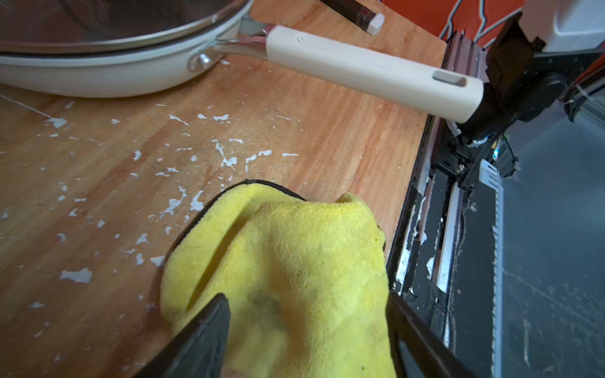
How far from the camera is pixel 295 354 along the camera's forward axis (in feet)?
0.445

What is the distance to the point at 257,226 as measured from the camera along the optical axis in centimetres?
16.8

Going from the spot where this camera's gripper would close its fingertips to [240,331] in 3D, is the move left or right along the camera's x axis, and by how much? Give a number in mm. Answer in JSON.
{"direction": "left", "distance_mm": 47}

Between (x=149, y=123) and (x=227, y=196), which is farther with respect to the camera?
(x=149, y=123)

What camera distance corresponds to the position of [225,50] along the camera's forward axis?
0.192 meters

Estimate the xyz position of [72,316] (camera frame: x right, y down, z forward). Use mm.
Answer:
(-167, 89, 151)

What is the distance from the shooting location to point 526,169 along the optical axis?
34.9 cm

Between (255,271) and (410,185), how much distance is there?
8.62 inches

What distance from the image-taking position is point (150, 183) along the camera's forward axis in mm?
200

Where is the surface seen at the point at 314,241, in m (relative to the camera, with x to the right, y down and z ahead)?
(0.006, 0.038, 0.149)

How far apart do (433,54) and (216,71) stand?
1.387ft

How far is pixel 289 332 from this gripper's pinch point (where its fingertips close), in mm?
69

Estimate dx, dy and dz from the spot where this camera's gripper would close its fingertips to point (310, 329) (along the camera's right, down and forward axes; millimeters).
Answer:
(2, 37, 39)

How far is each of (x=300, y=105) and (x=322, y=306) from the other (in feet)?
0.754

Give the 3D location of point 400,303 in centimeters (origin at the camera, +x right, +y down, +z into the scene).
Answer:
(3.7, 4.4, 8.3)

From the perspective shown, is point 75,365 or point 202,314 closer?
point 202,314

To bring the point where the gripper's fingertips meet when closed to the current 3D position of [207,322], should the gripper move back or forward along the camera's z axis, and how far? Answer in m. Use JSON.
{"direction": "back", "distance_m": 0.018}

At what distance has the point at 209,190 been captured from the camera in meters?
0.211

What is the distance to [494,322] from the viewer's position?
0.750ft

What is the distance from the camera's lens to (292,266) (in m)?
0.149

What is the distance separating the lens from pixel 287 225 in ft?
0.505

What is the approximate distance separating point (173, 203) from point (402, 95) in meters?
0.216

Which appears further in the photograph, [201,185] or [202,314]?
[201,185]

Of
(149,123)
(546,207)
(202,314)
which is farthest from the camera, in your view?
(546,207)

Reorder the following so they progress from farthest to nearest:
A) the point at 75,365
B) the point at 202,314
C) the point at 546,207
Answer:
the point at 546,207 > the point at 75,365 > the point at 202,314

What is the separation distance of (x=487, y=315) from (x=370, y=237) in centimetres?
19.0

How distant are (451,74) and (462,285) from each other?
0.696ft
